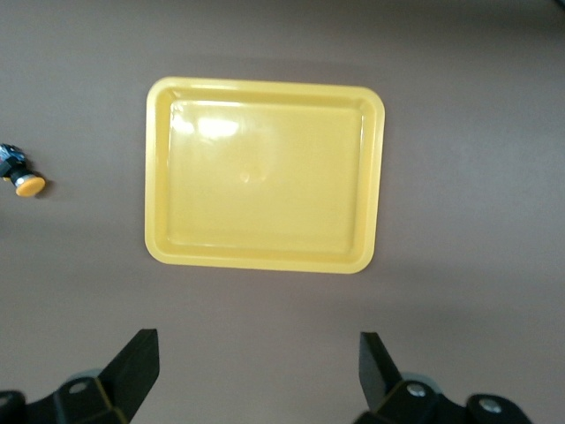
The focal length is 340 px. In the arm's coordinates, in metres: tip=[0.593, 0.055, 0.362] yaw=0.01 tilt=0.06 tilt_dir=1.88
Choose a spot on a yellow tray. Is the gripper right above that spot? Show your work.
Yellow tray: pixel (263, 170)
Spot straight below the gripper: (279, 238)
Offset right in the picture ≈ -0.023 m
Offset up in the picture ≈ 0.104 m
Picture right, in the arm's axes = (cos(yaw), sin(yaw)) = (cos(0.01), sin(0.01)) = (1.000, 0.010)
Picture up, in the arm's axes = (-sin(yaw), cos(yaw)) = (-0.010, 1.000)
Move = offset right * picture right + offset up * picture up = -0.023 * (1.000, 0.010) + 0.104 * (-0.010, 1.000) = (-0.024, 0.104) m
New position = tip + move = (0.593, 0.055) + (-0.024, 0.104) = (0.569, 0.159) m
Distance to move = sqrt((-0.024)^2 + 0.104^2) = 0.107 m
Lined up (within 0.02 m)? 0.107 >= 0.02, so no
